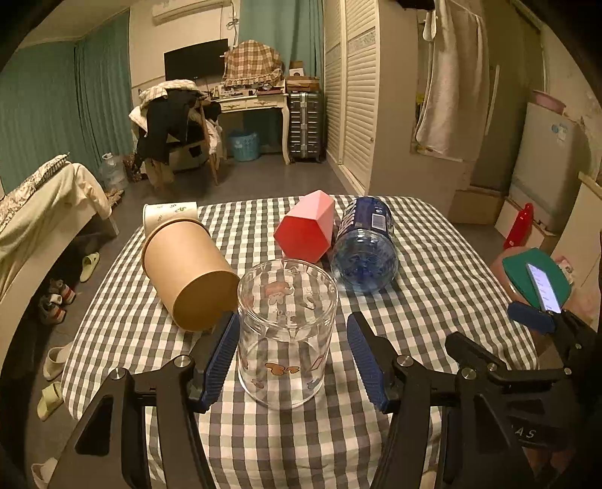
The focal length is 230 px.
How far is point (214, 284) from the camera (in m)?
0.19
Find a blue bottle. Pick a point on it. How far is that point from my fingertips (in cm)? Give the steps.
Where the fingertips would meet: at (291, 318), depth ≈ 13.1 cm
Blue bottle: at (365, 252), depth ≈ 22.0 cm
Forward = object depth - fingertip depth = 22.0 - 13.1 = 8.9 cm
Right of the fingertips ≈ 7.3 cm
Down from the fingertips ≈ -4.0 cm
Straight-line distance = sqrt(forward^2 + right^2 + down^2) = sqrt(8.9^2 + 7.3^2 + (-4.0)^2) = 12.2 cm
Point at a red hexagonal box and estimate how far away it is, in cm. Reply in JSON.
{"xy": [307, 230], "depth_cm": 26.0}
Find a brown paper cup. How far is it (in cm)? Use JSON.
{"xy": [187, 275], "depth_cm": 17.4}
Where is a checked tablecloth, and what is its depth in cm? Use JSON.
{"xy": [433, 285], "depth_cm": 24.8}
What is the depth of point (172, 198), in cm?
167.5
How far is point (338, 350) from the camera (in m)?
0.20
